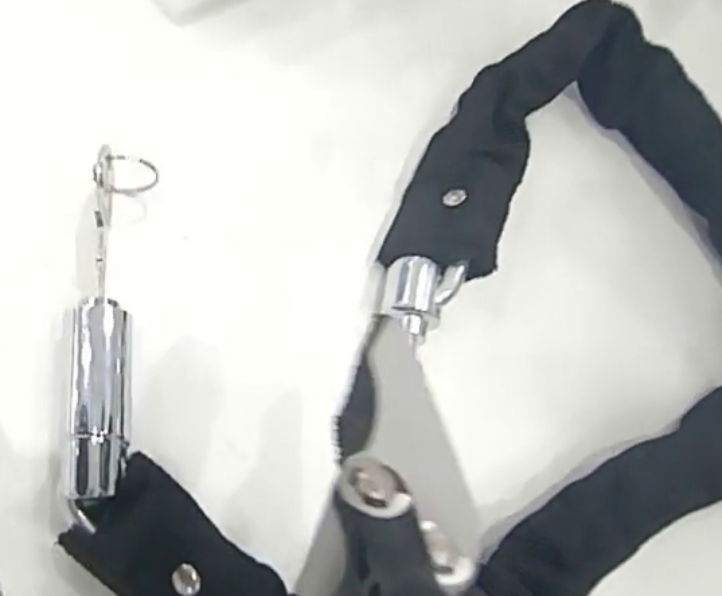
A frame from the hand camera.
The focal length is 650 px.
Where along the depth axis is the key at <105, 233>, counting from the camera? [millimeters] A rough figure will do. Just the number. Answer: 178
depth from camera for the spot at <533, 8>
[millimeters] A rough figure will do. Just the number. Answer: 295
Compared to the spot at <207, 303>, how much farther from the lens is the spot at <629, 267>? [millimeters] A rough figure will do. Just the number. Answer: 79
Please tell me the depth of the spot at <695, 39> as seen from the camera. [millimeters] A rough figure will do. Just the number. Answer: 335
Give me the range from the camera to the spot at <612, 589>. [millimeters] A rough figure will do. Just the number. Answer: 214
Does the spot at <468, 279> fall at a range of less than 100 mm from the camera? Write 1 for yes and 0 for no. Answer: 0
